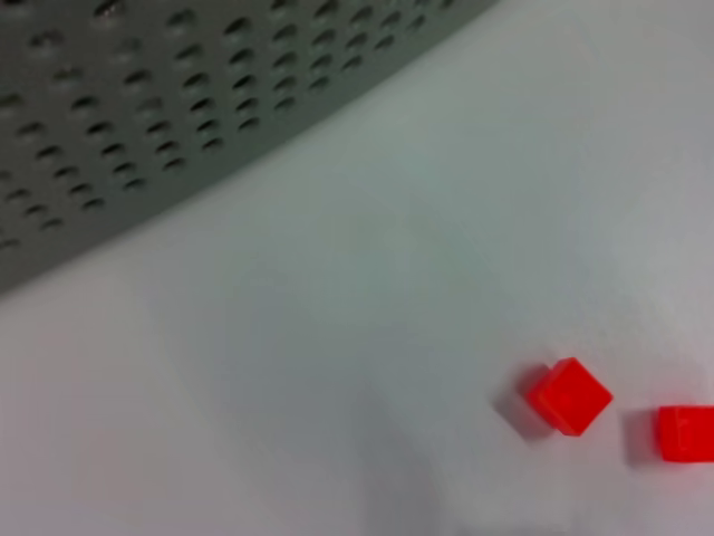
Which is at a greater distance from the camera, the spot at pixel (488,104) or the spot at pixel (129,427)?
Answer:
the spot at pixel (488,104)
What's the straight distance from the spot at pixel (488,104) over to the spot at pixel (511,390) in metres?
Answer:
about 0.090 m
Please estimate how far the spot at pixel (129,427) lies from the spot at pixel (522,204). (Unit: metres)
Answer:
about 0.132 m
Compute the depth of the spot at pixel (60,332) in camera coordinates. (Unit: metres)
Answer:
about 0.189 m
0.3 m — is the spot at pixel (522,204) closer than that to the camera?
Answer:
yes
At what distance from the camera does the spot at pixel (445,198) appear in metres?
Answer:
about 0.209 m
